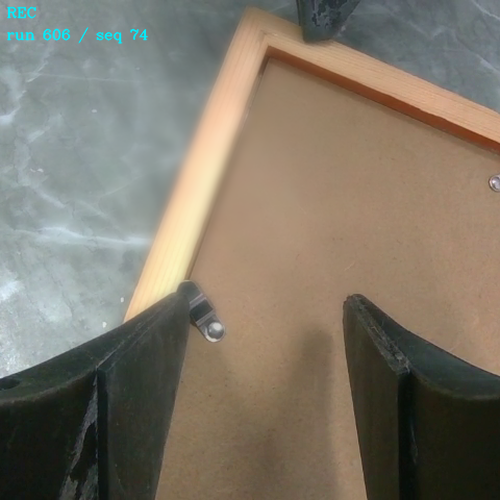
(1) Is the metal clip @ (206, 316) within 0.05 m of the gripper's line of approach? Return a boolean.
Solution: true
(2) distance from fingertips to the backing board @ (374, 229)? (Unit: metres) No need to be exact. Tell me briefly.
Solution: Right now, the backing board @ (374, 229) is 0.06 m from the gripper tips.
